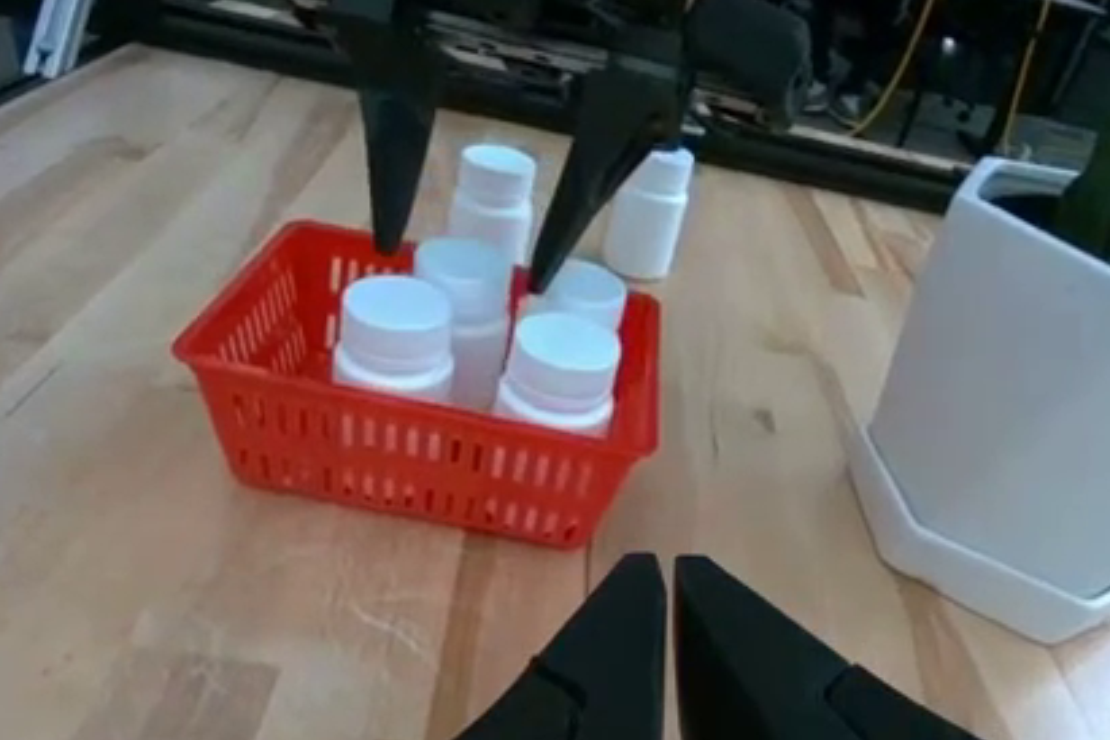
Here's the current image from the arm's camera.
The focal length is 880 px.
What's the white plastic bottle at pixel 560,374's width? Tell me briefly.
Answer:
Looks like 3.4 cm.
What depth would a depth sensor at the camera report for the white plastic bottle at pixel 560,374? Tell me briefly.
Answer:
Roughly 27.8 cm.
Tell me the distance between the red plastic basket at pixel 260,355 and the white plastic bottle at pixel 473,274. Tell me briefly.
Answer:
Approximately 8.6 cm.
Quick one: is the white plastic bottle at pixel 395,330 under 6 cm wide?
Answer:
Yes
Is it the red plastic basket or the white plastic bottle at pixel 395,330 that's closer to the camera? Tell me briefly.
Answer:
That would be the white plastic bottle.
